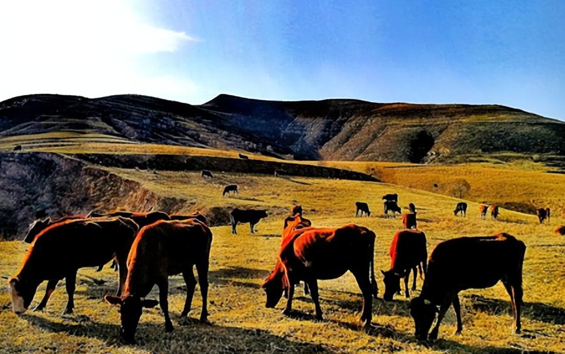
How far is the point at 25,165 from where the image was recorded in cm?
4993

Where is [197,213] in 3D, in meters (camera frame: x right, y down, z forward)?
(-4.45, 1.93, 22.10)

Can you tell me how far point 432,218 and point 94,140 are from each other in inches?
2665

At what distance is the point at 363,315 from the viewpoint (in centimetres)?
1046

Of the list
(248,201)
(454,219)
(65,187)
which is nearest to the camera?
(454,219)

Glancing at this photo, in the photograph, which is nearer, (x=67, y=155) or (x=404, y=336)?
(x=404, y=336)

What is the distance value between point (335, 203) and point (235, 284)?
28.2m

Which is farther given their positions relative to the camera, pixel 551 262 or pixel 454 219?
pixel 454 219

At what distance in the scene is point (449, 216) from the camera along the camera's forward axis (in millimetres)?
34391

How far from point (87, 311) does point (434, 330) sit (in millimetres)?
9079

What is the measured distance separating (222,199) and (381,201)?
16723mm

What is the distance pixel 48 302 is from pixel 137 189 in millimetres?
31381

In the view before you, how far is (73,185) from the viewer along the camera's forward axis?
158 ft

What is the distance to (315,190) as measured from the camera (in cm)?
4906

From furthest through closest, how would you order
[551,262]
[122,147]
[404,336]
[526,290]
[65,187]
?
[122,147], [65,187], [551,262], [526,290], [404,336]

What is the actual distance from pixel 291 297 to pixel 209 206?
25.7 meters

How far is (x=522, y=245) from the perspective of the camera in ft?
34.8

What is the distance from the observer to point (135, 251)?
32.1ft

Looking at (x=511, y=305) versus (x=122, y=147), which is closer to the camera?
(x=511, y=305)

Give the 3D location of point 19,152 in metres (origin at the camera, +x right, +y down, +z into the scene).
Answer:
(-32.80, -3.10, 52.82)

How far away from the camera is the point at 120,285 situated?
38.5ft

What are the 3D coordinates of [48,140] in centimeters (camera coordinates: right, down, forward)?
(-4270, -658, 7723)

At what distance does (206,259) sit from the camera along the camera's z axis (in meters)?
11.5
